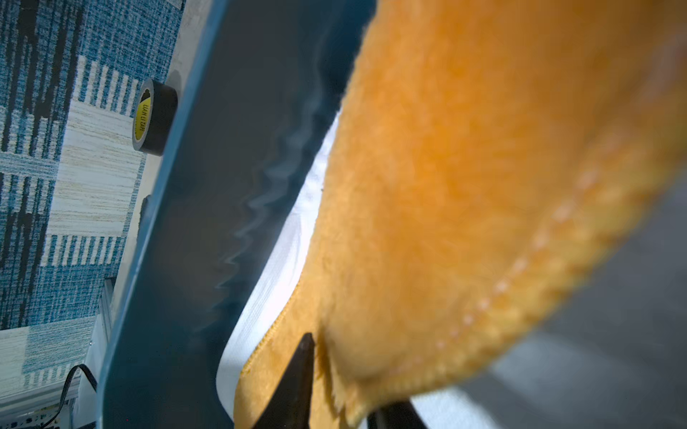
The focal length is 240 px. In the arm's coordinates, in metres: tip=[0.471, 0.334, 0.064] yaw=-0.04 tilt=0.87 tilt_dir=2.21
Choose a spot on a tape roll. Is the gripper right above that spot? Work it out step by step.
Tape roll: pixel (156, 99)
Going straight down, the gripper lands at: (340, 350)
Offset right in the image ≈ -0.340 m
Offset up in the image ≈ 0.242 m
Image right, in the arm's axes = (cos(yaw), sin(yaw)) = (cos(-0.04), sin(-0.04)) = (0.999, -0.040)
Image up, in the arm's axes = (-sin(yaw), cos(yaw)) = (0.040, 0.999)
Move = offset right × image right + offset up × image up = -0.340 × (0.999, -0.040) + 0.242 × (0.040, 0.999) = (-0.330, 0.255) m
Target = tip + move = (0.471, 0.334) + (-0.330, 0.255) = (0.141, 0.589) m
Distance to move = √((-0.330)² + 0.255²) = 0.417 m
Lined up (within 0.02 m)? 0.417 ≥ 0.02, so no
